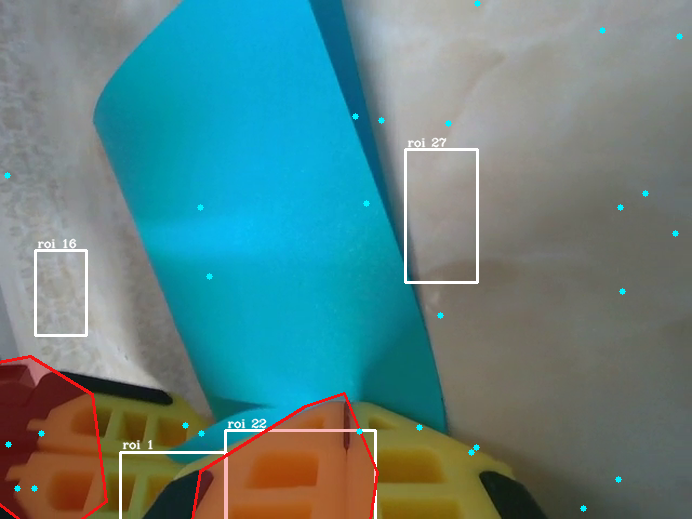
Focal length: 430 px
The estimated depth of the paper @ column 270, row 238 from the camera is 99 mm.
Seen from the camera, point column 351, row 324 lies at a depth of 88 mm.
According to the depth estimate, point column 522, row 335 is 65 mm from the camera.
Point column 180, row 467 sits 127 mm from the camera.
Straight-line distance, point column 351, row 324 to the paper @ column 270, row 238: 28 mm.
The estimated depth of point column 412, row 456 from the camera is 70 mm.
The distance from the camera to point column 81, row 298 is 251 mm.
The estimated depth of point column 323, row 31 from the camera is 72 mm.
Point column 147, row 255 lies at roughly 152 mm from the camera.
